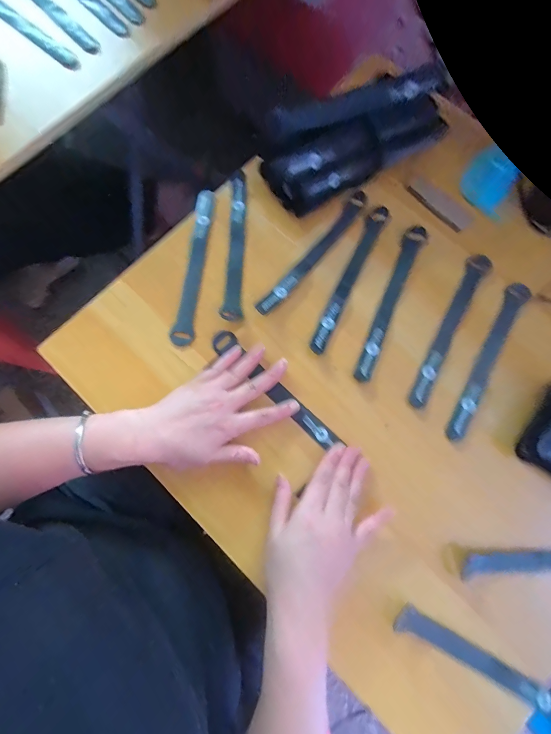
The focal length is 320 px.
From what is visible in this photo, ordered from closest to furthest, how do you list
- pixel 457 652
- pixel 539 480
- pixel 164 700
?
pixel 164 700 < pixel 457 652 < pixel 539 480

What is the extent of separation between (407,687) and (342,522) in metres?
0.17

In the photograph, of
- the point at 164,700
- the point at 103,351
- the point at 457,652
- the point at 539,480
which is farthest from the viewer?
the point at 103,351

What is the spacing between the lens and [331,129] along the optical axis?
367mm

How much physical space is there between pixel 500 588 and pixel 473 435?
0.15m

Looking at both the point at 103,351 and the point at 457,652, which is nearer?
the point at 457,652

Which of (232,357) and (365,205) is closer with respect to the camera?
(232,357)

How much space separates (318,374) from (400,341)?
10.5 centimetres

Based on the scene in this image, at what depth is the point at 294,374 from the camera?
1.157 ft

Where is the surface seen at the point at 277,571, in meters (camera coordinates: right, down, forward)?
(0.001, 0.184, 0.286)

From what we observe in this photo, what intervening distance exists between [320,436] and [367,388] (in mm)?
75

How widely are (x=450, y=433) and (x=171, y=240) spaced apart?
0.39 metres

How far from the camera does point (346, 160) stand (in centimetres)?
38.9

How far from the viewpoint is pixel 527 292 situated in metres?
0.40

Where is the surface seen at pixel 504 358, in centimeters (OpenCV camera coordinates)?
(26.3, -1.0, 37.8)

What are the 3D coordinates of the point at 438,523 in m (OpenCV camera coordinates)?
(0.163, 0.157, 0.322)

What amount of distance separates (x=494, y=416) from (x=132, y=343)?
453 mm

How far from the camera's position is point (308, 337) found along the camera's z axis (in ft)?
1.20

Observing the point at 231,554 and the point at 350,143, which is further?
the point at 350,143

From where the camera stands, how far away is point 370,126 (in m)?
0.37

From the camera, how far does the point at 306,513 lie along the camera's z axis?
0.29 metres

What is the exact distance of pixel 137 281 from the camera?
392 millimetres

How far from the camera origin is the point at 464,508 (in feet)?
1.07
